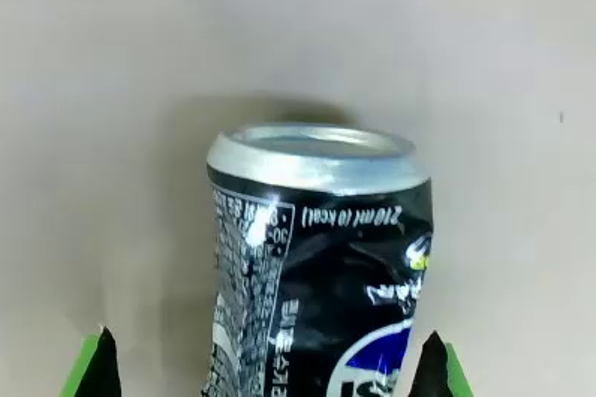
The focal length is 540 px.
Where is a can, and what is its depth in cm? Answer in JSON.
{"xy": [322, 205], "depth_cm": 10.7}
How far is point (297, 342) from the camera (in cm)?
11.8
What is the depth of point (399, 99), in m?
0.148
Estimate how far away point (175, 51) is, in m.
0.136
